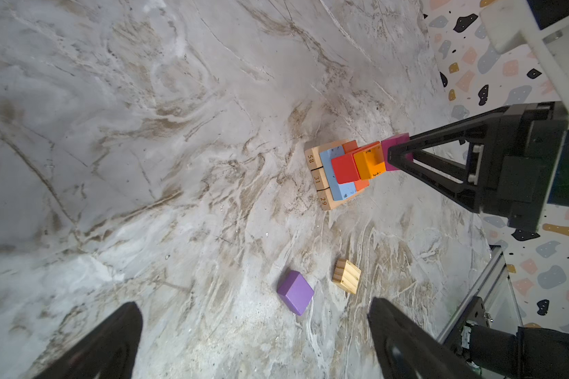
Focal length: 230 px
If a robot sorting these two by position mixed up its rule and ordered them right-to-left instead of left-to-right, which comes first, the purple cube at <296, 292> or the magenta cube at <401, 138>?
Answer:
the magenta cube
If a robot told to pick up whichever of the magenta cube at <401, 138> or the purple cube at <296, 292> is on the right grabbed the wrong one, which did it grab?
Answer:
the purple cube
